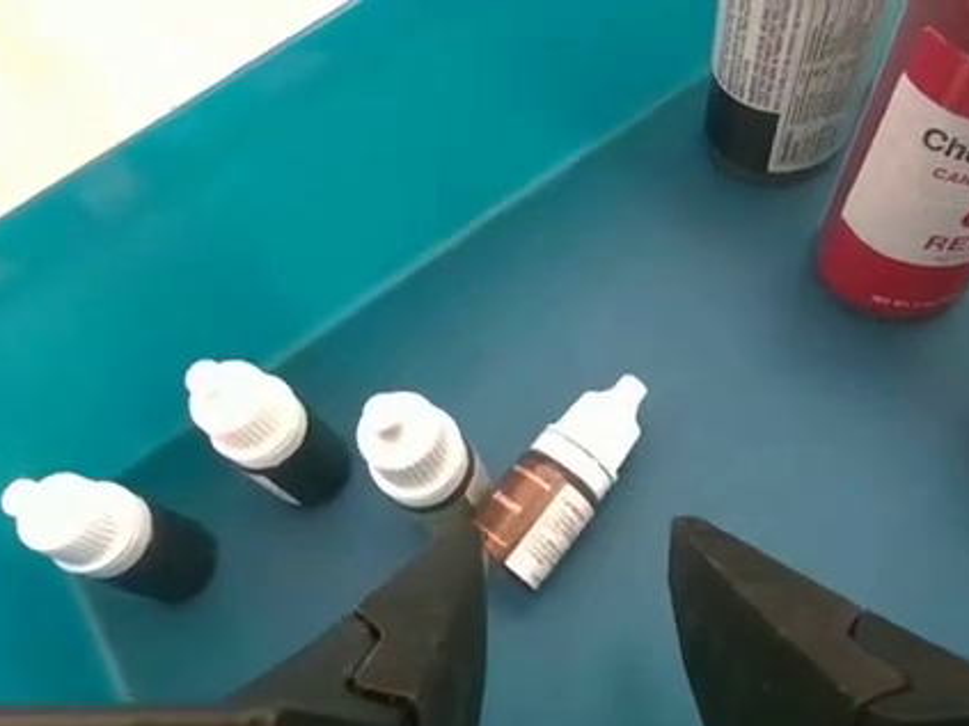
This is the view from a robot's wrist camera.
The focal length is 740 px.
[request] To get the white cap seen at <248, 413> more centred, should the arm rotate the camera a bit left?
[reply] yes
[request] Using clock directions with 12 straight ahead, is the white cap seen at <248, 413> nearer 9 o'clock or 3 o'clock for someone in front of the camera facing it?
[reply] 3 o'clock
